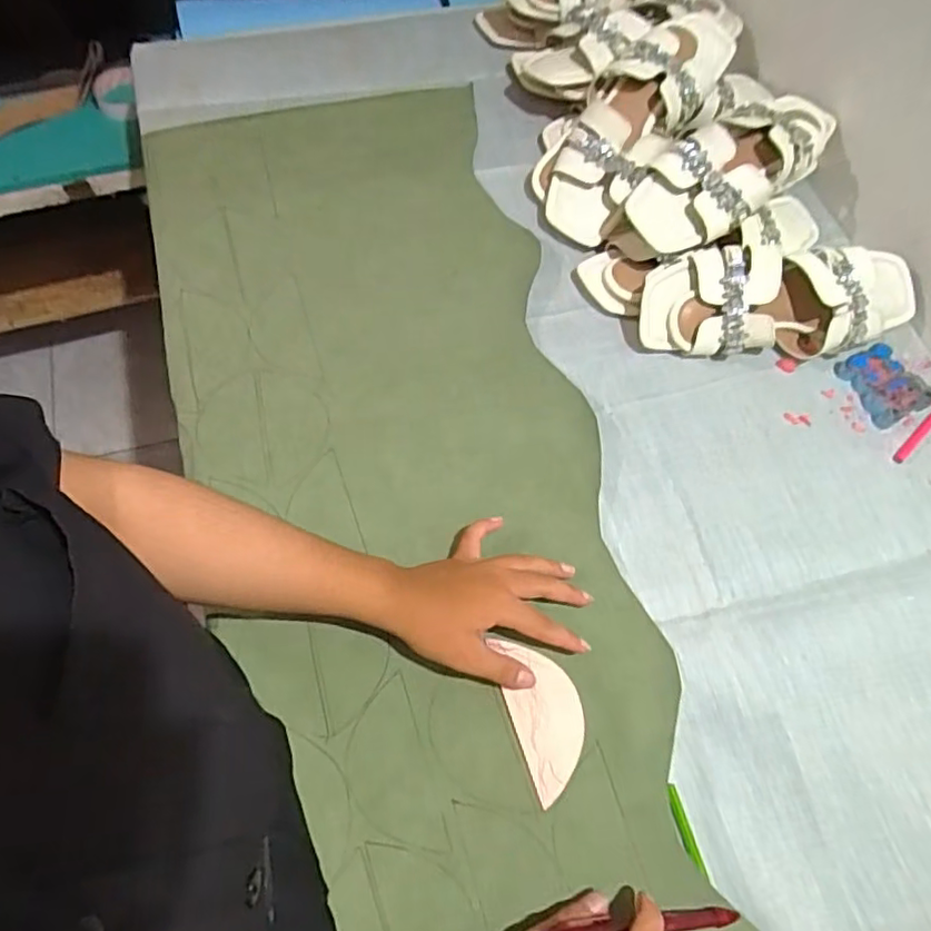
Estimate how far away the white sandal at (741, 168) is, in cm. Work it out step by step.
Opposite edges: (634, 235), (816, 105)
Actual span ≈ 21.1 cm
Apparent span = √((816 - 634)² + (235 - 105)²) = 224 px
Focal length ≈ 670 px
Depth = focal length · actual span / apparent span = 670 · 21.1 / 224 = 63.1 cm
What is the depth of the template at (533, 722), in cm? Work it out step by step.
Opposite edges: (492, 637), (548, 810)
Actual span ≈ 13.1 cm
Apparent span = √((548 - 492)² + (810 - 637)²) = 182 px
Depth = focal length · actual span / apparent span = 670 · 13.1 / 182 = 48.2 cm
